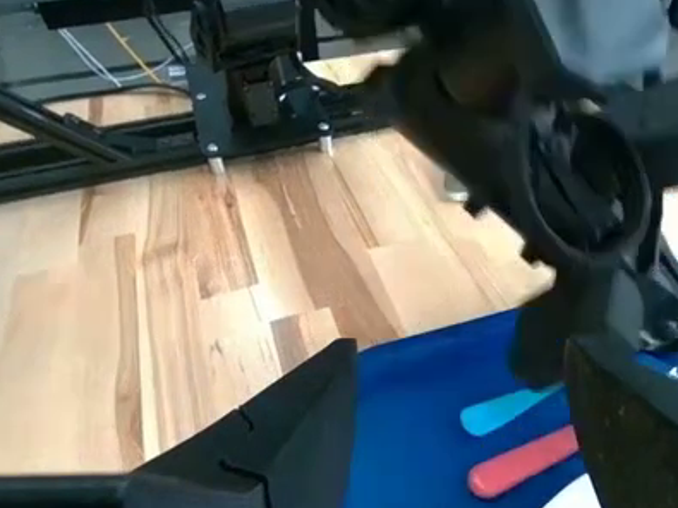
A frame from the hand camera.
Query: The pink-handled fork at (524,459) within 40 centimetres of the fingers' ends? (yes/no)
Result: Yes.
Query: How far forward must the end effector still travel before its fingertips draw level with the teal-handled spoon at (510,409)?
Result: Roughly 19.5 centimetres ahead of the tips.
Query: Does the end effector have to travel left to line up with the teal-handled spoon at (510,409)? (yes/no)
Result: No.
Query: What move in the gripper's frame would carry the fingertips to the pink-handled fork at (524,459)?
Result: Move the gripper 5.0 centimetres right, 15.9 centimetres down and 16.2 centimetres forward.
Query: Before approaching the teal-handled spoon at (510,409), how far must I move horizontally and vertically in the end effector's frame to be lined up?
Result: You'd move 4.6 centimetres right and 14.8 centimetres down.
